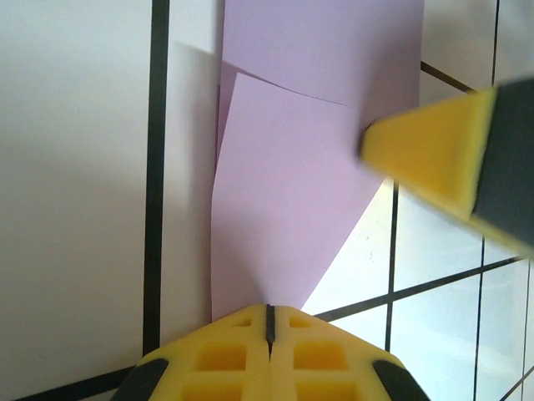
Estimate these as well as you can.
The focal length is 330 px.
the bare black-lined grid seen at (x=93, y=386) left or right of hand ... left
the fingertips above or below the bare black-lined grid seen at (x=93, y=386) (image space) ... above
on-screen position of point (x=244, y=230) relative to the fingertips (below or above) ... above
